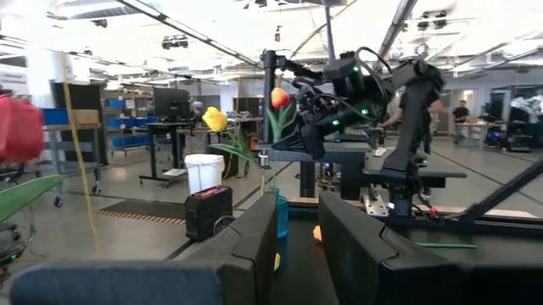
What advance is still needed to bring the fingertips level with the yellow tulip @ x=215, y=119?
The approach-axis offset between the TCP and the yellow tulip @ x=215, y=119 is 39.7 cm.
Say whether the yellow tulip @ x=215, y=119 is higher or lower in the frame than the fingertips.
In the frame, the yellow tulip @ x=215, y=119 appears higher than the fingertips.
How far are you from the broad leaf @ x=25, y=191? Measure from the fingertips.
From the end effector fingertips to the broad leaf @ x=25, y=191 it is 19.9 cm.
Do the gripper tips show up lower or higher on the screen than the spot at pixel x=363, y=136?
In the camera image, the gripper tips appear lower than the spot at pixel x=363, y=136.
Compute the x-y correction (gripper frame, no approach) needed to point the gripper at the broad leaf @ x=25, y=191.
The in-plane displacement from the gripper axis to the broad leaf @ x=25, y=191 amounts to 18.3 cm left and 3.3 cm down.
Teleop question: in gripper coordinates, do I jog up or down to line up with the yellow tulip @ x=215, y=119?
To aim directly at the yellow tulip @ x=215, y=119, the end effector must shift, in its own frame, down.
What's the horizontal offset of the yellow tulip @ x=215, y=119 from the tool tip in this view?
The horizontal offset in the image from the tool tip to the yellow tulip @ x=215, y=119 is 11.7 cm left.
